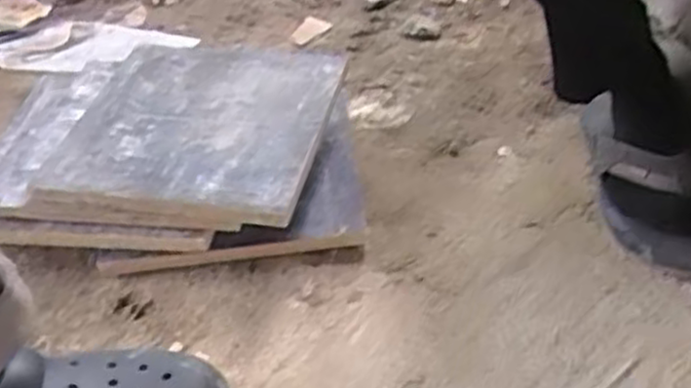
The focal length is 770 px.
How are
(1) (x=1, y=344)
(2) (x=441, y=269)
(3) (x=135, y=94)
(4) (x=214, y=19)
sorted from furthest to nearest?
(4) (x=214, y=19) → (3) (x=135, y=94) → (2) (x=441, y=269) → (1) (x=1, y=344)

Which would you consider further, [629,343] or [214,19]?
[214,19]

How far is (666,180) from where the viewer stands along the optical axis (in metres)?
0.726

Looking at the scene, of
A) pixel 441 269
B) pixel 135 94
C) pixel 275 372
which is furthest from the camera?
pixel 135 94

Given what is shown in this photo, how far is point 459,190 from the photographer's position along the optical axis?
0.808m

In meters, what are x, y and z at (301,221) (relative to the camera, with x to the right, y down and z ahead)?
(-0.043, 0.027, 0.754)

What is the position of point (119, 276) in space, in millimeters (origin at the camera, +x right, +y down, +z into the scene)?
(-214, 78, 734)

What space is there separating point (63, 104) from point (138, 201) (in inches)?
8.18

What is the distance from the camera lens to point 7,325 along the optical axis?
0.465 m

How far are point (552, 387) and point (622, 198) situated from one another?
22.4 cm

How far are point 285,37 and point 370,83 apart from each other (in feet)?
0.556

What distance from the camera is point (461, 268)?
727mm

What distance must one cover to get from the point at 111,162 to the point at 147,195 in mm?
62

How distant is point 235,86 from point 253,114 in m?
0.050

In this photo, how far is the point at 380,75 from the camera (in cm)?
98.7

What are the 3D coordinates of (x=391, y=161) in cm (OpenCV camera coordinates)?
(5.0, -3.6, 84.6)

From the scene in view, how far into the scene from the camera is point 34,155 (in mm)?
768

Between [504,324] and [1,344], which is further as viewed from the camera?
[504,324]

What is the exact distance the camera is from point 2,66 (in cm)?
103.6

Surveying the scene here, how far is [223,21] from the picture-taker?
1102 millimetres

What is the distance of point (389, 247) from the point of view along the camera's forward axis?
74.9 centimetres

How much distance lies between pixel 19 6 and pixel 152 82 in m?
0.484

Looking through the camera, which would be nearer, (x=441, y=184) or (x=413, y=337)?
(x=413, y=337)
